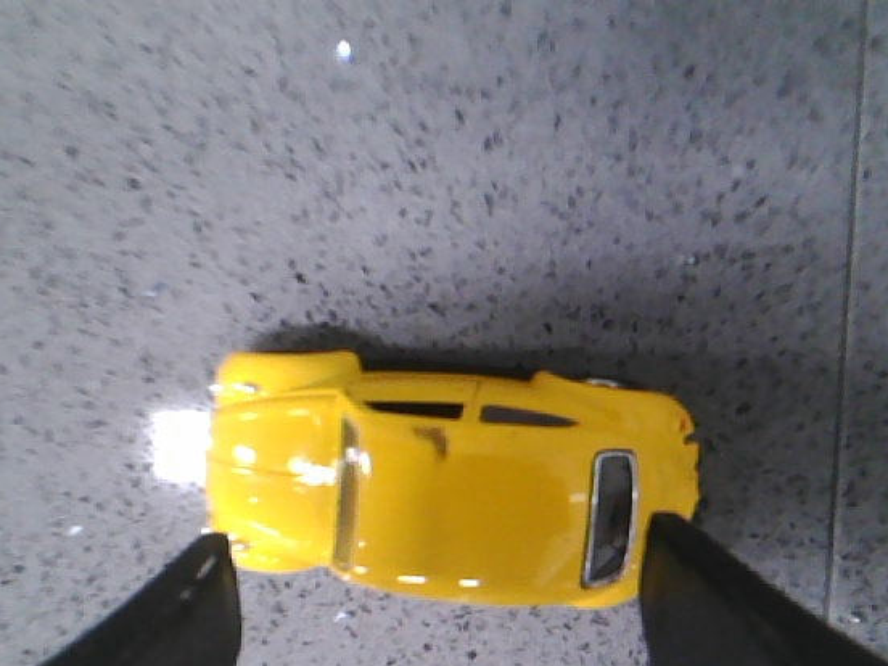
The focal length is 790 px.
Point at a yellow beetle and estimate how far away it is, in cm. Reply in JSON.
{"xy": [467, 489], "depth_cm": 14.6}
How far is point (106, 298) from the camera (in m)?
0.188
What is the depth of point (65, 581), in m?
0.196
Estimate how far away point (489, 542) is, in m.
0.146
